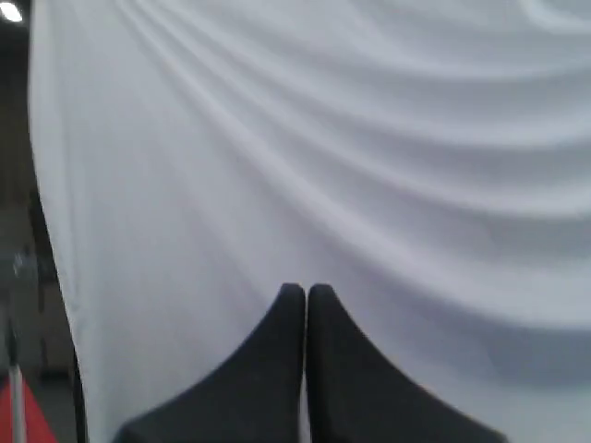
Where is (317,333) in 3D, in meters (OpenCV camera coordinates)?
(0.005, 0.026, 0.092)

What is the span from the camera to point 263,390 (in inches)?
2.65

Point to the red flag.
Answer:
(32,415)

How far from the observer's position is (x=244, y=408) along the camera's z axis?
0.061m

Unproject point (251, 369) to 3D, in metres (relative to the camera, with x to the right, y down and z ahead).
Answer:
(-0.007, 0.027, 0.075)

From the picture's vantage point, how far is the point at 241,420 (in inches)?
2.26

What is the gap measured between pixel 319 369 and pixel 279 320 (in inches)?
0.64

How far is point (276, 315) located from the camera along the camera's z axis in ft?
0.322

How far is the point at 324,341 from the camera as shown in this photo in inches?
3.40

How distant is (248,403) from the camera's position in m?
0.063

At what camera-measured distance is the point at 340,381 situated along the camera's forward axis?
0.235 feet

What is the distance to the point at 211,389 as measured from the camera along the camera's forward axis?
0.224ft

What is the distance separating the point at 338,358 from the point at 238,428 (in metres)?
0.029
